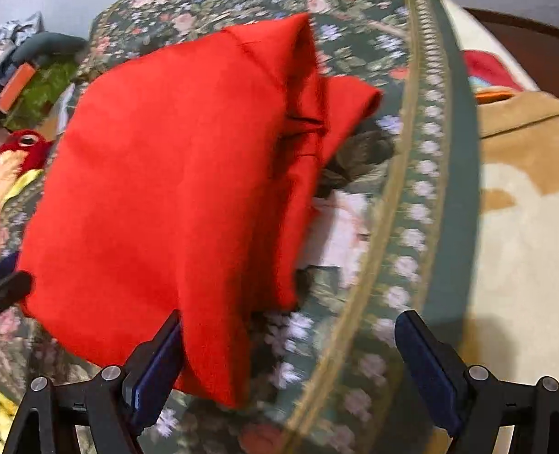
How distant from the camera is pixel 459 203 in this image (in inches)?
5.85

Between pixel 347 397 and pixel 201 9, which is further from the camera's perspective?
pixel 201 9

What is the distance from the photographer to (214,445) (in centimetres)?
10.0

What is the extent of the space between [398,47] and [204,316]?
287mm

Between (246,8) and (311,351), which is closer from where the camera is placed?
(311,351)

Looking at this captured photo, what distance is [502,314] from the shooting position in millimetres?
113

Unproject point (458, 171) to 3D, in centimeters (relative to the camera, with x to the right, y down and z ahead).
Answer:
(11.9, -3.8, 15.8)

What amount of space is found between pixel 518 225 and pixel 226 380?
0.601 feet

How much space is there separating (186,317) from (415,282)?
11.3 cm

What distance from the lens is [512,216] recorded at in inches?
5.19

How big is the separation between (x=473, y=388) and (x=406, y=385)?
0.057m

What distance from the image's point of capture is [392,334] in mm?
122

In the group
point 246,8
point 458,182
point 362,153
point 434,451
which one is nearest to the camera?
point 434,451

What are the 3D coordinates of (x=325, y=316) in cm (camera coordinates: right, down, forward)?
(2.3, 4.5, 13.4)

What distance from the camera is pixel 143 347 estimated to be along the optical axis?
8.2 cm

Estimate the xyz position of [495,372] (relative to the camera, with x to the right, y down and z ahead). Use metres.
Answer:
(0.112, 0.074, 0.099)

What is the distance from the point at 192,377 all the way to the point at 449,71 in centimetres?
29.8

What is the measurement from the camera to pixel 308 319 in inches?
5.33

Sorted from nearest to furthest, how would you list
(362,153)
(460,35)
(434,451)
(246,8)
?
(434,451), (362,153), (460,35), (246,8)

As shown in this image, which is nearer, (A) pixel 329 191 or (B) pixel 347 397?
(B) pixel 347 397

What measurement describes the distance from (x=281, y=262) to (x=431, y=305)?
0.267ft

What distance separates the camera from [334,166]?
0.191 meters

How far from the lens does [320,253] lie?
15.7cm
